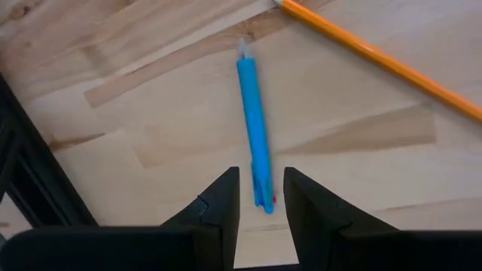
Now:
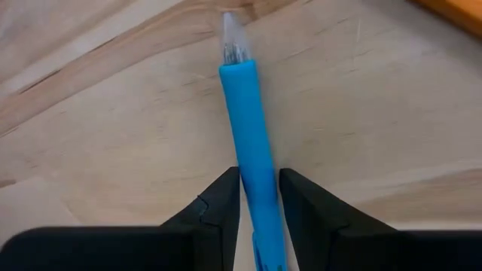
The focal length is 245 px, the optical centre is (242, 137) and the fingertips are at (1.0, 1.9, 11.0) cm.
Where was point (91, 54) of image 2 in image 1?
[171, 54]
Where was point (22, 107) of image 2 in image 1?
[125, 83]
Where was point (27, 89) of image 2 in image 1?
[131, 73]
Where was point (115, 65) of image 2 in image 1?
[183, 60]
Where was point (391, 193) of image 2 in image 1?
[330, 133]
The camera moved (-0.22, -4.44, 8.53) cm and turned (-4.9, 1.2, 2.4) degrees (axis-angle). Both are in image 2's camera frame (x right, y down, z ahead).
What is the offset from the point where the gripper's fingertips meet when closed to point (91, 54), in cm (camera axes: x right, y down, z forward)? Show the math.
In image 1: (171, 54)
Lens distortion: small
Corrected for the turn = (171, 54) rotated by (4.9, -1.2, -2.4) degrees = (159, 33)
Shift in x = 159 - 91 = 68 px
Pixels from centre = 159 - 242 = -83 px
Depth = (focal length · move right - pixels from centre · move ahead) / shift = (245 · (-0.22) - (-83) · 8.53) / 68 = (-53.9 - (-707.99)) / 68 = 654.09 / 68 = 9.6 cm
Right of the camera = (x - centre x) · depth / focal length = (91 - 242) · 9.6 / 245 = -5.9 cm
Down from the camera = (y - centre y) · depth / focal length = (54 - 137) · 9.6 / 245 = -3.3 cm
Offset = (right, down, depth) - fingertips = (-5.9, -3.3, 9.6) - (1.0, 1.9, 11.0) = (-6.9, -5.2, -1.4) cm
Between the fingers? no
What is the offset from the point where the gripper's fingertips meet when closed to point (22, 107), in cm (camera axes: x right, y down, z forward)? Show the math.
In image 1: (125, 83)
Lens distortion: small
Corrected for the turn = (125, 83) rotated by (4.9, -1.2, -2.4) degrees = (113, 65)
Shift in x = 113 - 22 = 91 px
Pixels from centre = 113 - 242 = -129 px
Depth = (focal length · move right - pixels from centre · move ahead) / shift = (245 · (-0.22) - (-129) · 8.53) / 91 = (-53.9 - (-1100.37)) / 91 = 1046.47 / 91 = 11.5 cm
Right of the camera ≈ -10.5 cm
Down from the camera ≈ -1.4 cm
Offset = (right, down, depth) - fingertips = (-10.5, -1.4, 11.5) - (1.0, 1.9, 11.0) = (-11.5, -3.3, 0.5) cm
Between the fingers? no
